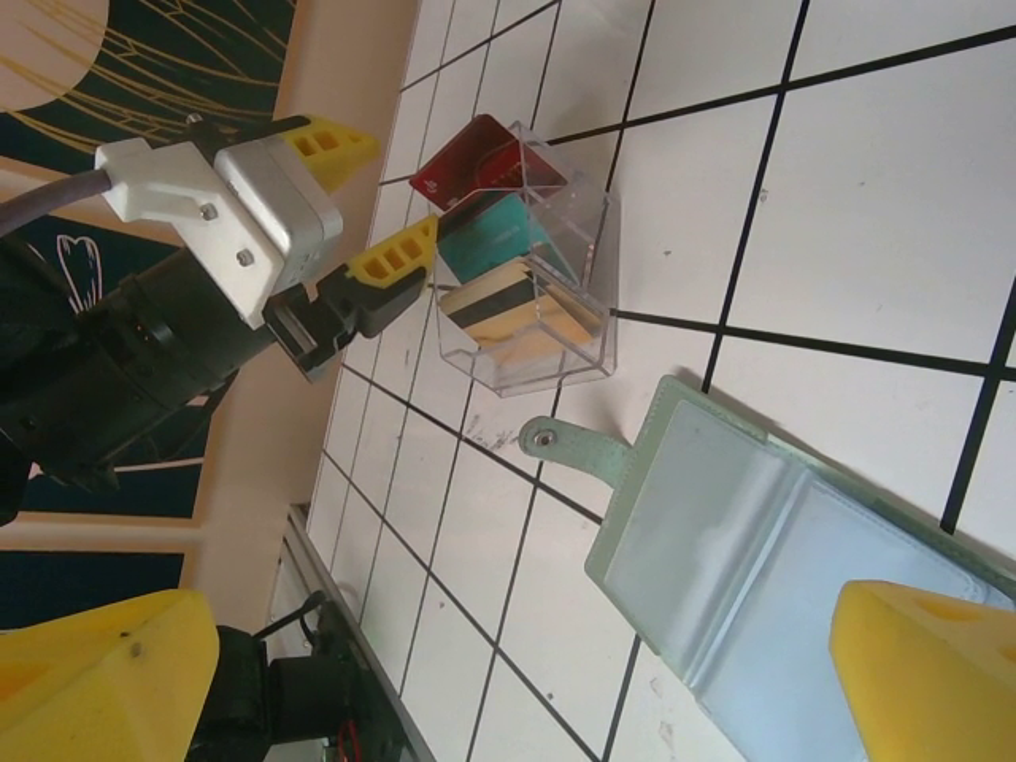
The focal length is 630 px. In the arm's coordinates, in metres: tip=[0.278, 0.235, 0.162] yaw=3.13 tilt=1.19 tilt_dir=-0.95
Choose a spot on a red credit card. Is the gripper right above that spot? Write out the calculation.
Red credit card: at (481, 157)
Spot straight below the gripper: (977, 620)
Offset right in the picture ≈ -0.140 m
Offset up in the picture ≈ 0.229 m
Picture right, in the arm's axes = (cos(yaw), sin(yaw)) = (cos(3.13), sin(3.13)) = (-1.000, 0.012)
Picture up, in the arm's axes = (-sin(yaw), cos(yaw)) = (-0.012, -1.000)
Move = offset right * picture right + offset up * picture up = -0.140 * (-1.000, 0.012) + 0.229 * (-0.012, -1.000) = (0.137, -0.231) m
Goal = tip + move = (0.278, 0.235) + (0.137, -0.231) = (0.415, 0.004) m
Length of the move = sqrt(0.137^2 + (-0.231)^2) = 0.269 m
Lined up (within 0.02 m)? 0.269 >= 0.02, so no
